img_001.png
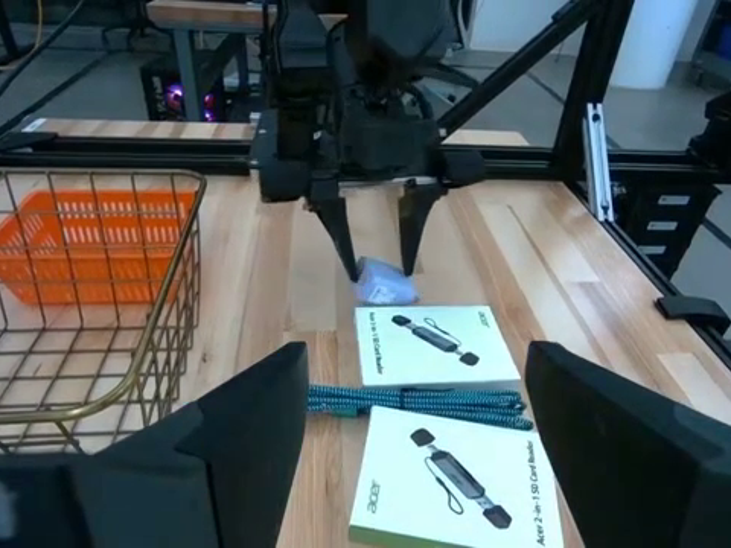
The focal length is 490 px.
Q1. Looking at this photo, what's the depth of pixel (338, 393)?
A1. about 0.334 metres

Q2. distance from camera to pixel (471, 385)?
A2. about 0.353 metres

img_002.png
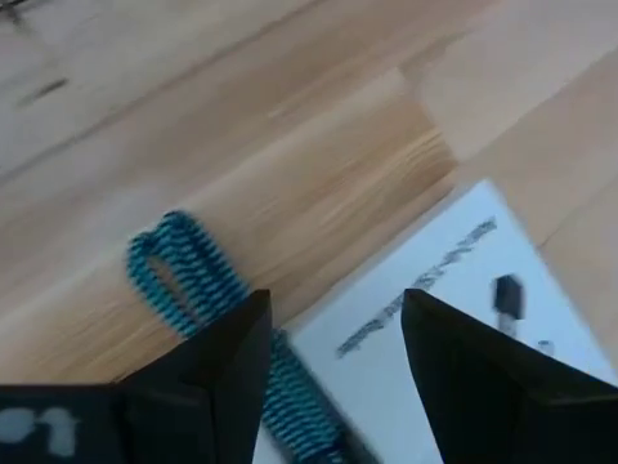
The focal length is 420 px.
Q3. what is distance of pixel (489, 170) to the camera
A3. about 0.159 metres

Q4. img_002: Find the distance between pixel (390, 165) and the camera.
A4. about 0.149 metres

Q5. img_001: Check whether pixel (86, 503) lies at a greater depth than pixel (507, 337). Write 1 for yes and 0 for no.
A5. 0

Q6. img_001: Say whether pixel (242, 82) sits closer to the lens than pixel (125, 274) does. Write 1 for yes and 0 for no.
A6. 0

